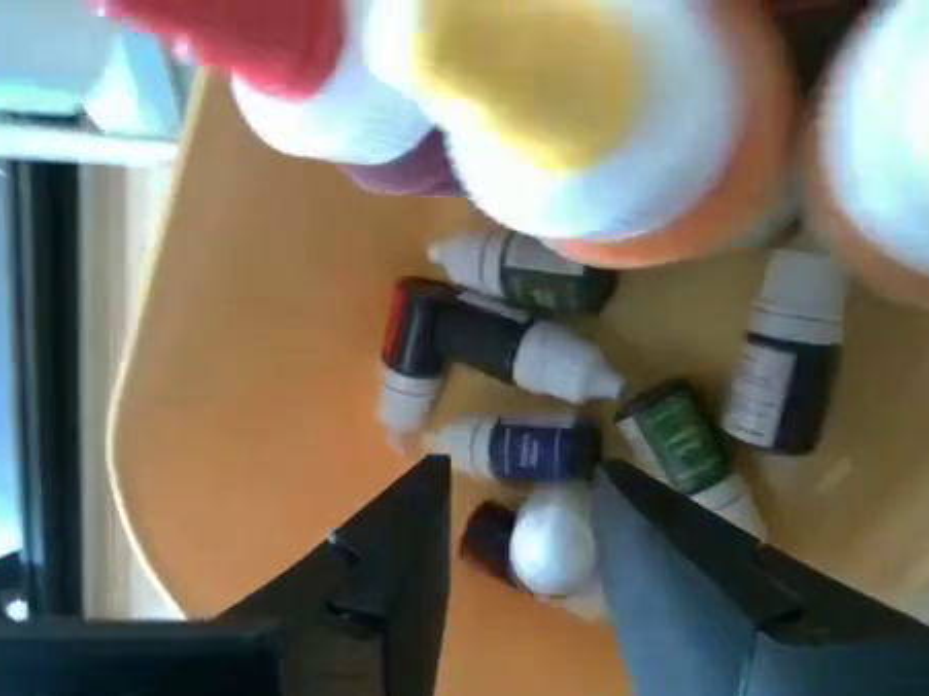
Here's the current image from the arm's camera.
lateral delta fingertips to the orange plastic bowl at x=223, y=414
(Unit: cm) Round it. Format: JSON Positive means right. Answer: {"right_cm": -7}
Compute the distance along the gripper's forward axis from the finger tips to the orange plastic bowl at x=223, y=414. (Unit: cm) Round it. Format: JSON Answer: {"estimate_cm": 5}
